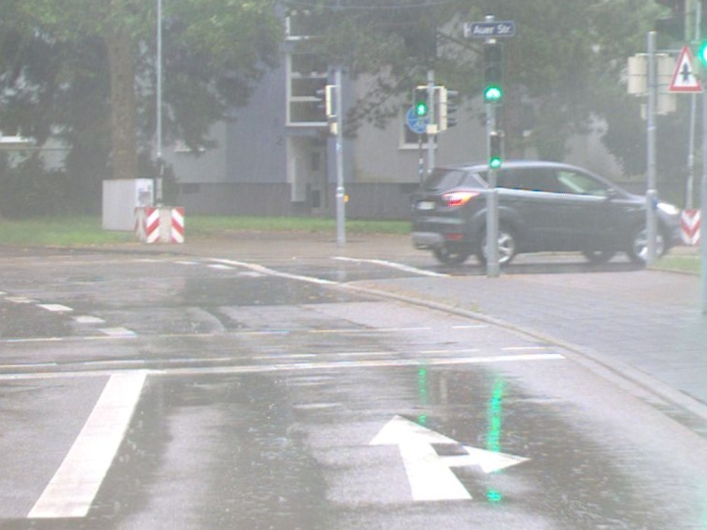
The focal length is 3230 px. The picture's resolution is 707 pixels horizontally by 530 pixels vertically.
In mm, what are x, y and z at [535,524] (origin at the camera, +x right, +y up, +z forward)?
(775, -1100, 13763)

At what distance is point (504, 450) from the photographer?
17.2m

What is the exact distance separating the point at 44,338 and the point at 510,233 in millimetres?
21326

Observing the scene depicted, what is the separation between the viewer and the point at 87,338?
97.3 feet

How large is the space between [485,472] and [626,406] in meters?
4.16

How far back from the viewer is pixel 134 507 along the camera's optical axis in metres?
14.7

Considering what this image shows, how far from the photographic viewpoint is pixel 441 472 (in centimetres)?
1623

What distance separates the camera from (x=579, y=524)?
13.8 m

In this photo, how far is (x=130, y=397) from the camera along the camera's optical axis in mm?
21628

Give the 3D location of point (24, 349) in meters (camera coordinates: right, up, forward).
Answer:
(-2.83, -0.72, 27.97)

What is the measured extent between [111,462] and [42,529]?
323 centimetres

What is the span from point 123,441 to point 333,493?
3.39 m

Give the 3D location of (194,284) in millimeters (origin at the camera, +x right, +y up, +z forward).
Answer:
(-3291, -411, 67097)

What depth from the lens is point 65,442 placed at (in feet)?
58.1

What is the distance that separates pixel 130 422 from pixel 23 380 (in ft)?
13.8

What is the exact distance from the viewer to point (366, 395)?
21.9m

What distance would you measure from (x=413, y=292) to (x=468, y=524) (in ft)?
81.5

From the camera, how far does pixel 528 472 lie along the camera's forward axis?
16.4m
